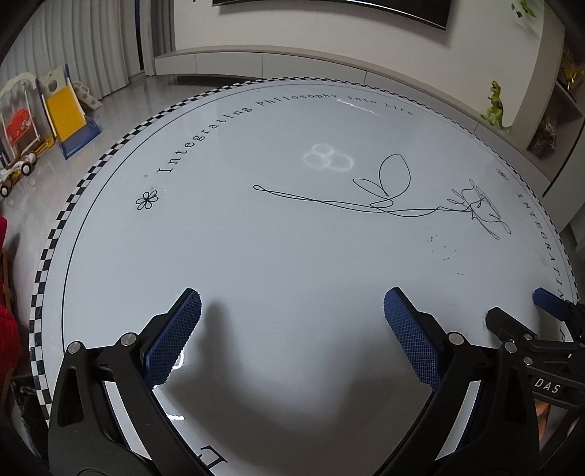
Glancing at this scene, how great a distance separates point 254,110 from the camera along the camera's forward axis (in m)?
0.268

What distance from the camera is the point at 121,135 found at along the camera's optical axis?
39.63 inches

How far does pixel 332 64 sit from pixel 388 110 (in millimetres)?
887

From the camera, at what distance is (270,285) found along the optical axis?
128mm

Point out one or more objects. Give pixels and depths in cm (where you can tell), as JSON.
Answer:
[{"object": "round white table", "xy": [255, 257], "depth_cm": 13.8}, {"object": "green toy dinosaur", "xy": [495, 106]}, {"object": "slide", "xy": [65, 109]}, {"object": "low white cabinet", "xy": [292, 59], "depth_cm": 98.5}, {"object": "faint ring stain", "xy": [327, 157]}]

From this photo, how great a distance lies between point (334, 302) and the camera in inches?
4.91

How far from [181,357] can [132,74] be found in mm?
3684

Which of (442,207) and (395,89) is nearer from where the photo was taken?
(442,207)

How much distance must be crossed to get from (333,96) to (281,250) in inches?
12.56

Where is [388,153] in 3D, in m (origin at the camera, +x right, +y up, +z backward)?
(0.110, 0.093, -0.231)

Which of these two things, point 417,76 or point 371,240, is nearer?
point 371,240

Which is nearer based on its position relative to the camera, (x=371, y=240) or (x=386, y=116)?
(x=371, y=240)

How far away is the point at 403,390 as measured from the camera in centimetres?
9.3

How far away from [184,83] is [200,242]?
2.297m

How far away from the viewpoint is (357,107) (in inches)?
12.14

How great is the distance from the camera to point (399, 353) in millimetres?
106

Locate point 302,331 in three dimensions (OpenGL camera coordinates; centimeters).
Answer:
(0.5, -5.2, -11.3)

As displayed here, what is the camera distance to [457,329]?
0.375 ft
